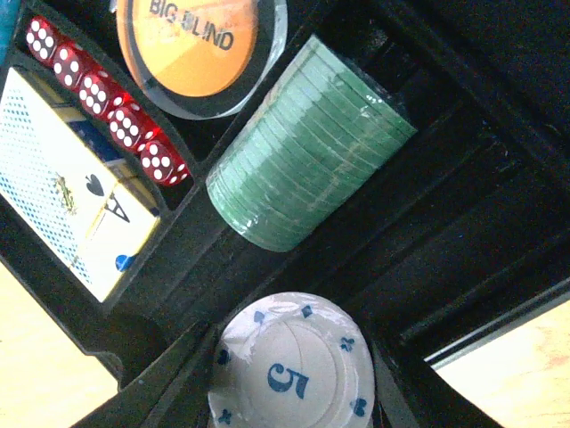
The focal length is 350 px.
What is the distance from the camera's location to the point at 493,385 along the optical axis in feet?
0.435

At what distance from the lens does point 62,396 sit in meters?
0.264

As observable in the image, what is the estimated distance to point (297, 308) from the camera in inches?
3.26

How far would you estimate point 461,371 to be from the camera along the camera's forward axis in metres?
0.136

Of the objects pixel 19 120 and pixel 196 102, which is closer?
pixel 196 102

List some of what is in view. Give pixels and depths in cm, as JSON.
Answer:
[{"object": "open case", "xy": [463, 205], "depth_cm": 11.0}, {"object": "card deck", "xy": [72, 215], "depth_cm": 15.7}]

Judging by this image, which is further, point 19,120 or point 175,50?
point 19,120

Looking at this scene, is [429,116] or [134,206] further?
[134,206]

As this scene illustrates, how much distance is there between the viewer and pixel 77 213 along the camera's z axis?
6.11 inches

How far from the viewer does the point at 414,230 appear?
0.384ft

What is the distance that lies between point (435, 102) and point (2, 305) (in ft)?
1.041

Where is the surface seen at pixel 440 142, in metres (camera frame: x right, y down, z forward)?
(0.047, -0.022, 0.106)

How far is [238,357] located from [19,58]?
15.7cm

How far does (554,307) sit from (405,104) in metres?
0.068

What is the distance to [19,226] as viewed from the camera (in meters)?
0.174

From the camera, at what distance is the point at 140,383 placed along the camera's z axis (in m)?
0.060

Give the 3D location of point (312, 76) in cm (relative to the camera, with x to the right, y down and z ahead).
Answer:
(0.7, -3.5, 8.9)

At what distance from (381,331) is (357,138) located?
47mm
